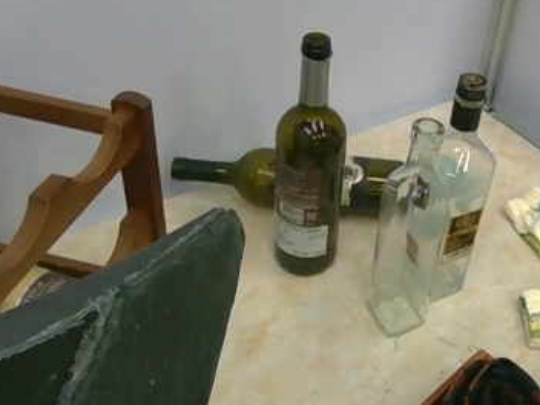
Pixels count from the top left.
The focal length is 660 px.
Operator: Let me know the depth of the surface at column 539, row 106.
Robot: about 1051 millimeters
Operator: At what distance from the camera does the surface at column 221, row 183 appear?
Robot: about 886 millimeters
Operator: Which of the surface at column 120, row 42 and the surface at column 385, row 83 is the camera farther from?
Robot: the surface at column 385, row 83
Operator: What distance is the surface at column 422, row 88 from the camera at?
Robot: about 1059 millimeters
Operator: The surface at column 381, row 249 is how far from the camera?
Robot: about 705 millimeters
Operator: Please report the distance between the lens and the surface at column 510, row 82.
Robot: about 1092 millimeters
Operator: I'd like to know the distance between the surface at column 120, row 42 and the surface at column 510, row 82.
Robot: about 659 millimeters
